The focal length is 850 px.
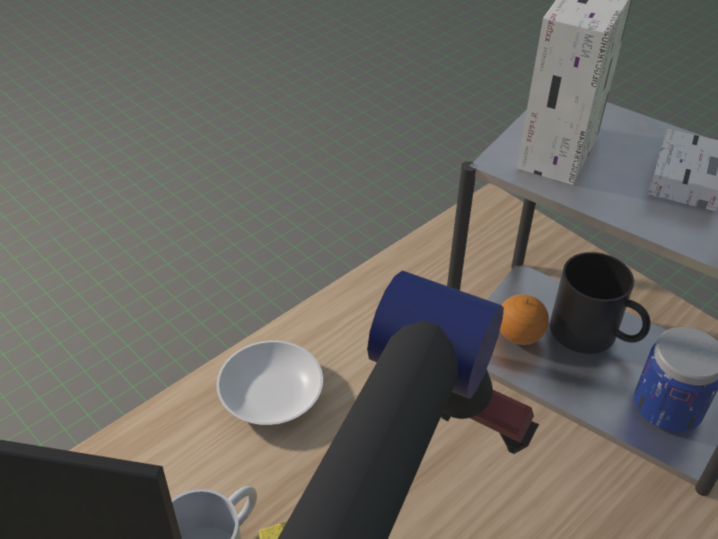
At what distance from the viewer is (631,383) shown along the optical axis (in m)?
1.060

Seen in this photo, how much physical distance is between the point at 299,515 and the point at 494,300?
2.377ft

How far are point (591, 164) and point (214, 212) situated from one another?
4.909 ft

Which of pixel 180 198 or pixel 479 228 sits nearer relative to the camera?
pixel 479 228

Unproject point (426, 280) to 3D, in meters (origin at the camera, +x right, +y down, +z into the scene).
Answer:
(0.051, 0.008, 0.641)

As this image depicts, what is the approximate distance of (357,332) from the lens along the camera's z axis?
1.128 metres

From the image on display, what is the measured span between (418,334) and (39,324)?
1.572 m

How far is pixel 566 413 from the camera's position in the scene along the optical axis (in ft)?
3.375

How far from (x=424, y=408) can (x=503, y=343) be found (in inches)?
22.50

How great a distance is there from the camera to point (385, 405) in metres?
0.540

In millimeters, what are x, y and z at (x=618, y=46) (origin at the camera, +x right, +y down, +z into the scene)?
(257, -221, 843)

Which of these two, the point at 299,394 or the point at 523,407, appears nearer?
the point at 523,407

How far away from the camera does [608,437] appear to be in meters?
1.009

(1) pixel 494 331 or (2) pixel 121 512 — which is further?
(1) pixel 494 331

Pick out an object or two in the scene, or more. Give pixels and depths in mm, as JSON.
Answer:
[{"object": "mug", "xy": [591, 315], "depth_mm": 1046}, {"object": "bowl", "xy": [269, 382], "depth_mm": 1062}]

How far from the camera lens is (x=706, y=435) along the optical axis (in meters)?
1.006

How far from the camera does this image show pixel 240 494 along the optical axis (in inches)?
34.58

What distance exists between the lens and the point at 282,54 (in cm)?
283.9
